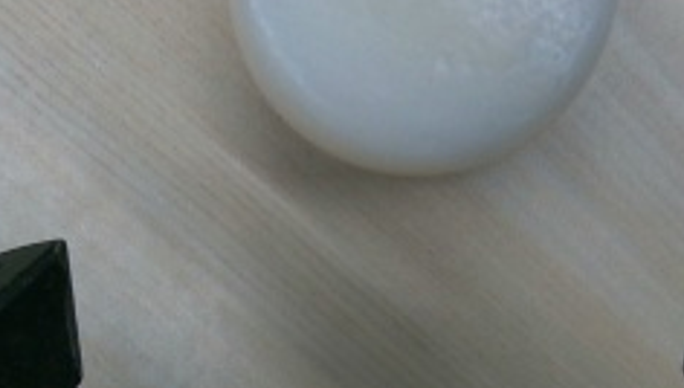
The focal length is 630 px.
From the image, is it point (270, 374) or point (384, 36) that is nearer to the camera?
point (384, 36)

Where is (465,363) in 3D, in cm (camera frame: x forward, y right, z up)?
(14.6, 2.9, -4.0)

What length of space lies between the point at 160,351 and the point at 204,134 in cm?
5.1

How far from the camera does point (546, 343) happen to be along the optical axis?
14.6 cm

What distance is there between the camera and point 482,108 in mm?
110

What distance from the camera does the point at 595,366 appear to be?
14.8cm

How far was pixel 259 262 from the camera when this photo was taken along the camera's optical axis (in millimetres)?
142

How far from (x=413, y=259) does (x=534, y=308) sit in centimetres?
3.1

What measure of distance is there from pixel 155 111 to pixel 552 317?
10.1 cm

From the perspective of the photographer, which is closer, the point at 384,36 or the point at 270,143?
the point at 384,36

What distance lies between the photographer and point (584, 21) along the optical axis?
0.360 feet

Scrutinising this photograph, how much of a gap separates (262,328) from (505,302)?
2.22 inches

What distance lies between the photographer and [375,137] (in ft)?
0.367

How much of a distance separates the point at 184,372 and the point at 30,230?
47 mm

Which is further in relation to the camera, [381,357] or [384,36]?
[381,357]

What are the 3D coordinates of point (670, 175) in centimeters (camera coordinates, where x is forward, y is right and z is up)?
(14.4, 7.4, 0.4)

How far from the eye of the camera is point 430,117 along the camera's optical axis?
11.0cm

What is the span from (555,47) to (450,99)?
0.78 inches

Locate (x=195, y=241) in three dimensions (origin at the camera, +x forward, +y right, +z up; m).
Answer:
(0.141, -0.033, -0.011)

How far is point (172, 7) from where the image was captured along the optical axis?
0.136 m

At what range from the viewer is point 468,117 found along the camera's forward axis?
11.0 centimetres
